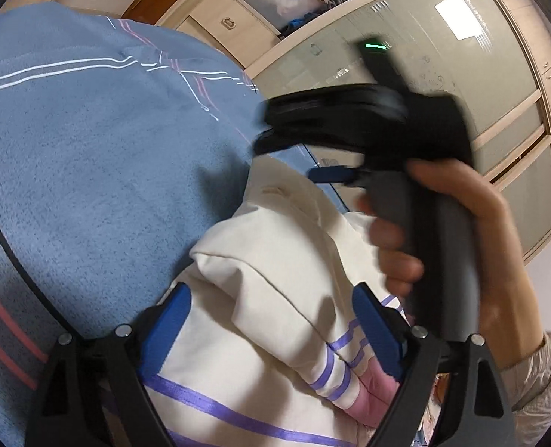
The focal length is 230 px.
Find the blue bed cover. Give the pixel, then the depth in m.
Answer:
[83,152], 0.092 m

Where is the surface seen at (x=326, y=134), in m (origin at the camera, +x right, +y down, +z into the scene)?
(0.026, -0.046, 0.111)

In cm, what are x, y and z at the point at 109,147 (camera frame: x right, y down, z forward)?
(-10.2, -4.7, 10.9)

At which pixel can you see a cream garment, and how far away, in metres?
(270,283), 0.102 metres

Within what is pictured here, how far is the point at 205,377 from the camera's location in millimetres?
79

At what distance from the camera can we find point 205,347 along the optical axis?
0.296 ft

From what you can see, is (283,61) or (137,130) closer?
(137,130)

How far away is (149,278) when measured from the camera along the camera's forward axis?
0.102m

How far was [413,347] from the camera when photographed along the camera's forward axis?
62mm

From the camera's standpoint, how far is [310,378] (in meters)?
0.098

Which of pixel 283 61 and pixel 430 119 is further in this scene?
pixel 283 61

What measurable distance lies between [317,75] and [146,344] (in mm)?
908

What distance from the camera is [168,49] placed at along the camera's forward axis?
283 mm

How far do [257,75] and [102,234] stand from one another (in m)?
0.874

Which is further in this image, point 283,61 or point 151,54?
point 283,61

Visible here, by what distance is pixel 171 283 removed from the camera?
0.368 ft

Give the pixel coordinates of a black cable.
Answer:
(4, 246)

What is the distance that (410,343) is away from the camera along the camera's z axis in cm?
6.5

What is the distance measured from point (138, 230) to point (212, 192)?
0.083 meters

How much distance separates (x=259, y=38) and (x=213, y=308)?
0.982 m
